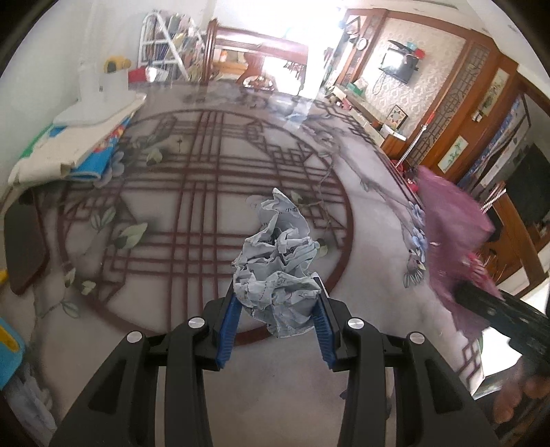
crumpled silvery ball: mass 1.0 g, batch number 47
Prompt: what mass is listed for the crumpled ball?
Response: its listed mass is 1.0 g.

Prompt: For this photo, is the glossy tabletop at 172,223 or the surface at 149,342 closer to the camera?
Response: The surface at 149,342

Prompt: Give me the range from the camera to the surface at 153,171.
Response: 9 in

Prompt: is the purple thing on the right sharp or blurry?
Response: blurry

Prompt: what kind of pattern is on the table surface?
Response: it has dark crossing lines and curved bands with leafy vine designs.

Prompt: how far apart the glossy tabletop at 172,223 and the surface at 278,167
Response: 7 in

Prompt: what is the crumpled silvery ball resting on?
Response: it's between the gripper's fingertips, over the patterned table.

